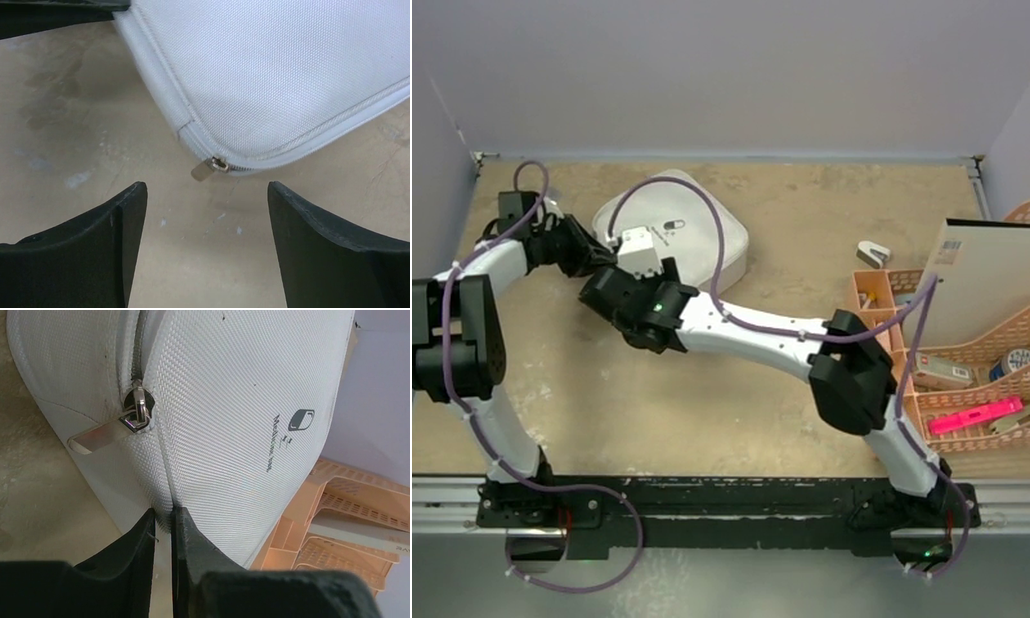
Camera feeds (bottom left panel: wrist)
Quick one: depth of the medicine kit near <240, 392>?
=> Roughly 5.9 in.
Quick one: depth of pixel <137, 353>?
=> Roughly 4.0 in.
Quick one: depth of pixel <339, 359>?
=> Roughly 8.9 in.
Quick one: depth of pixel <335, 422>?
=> Roughly 32.9 in.
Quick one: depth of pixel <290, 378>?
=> Roughly 7.1 in.
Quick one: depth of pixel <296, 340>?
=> Roughly 6.7 in.
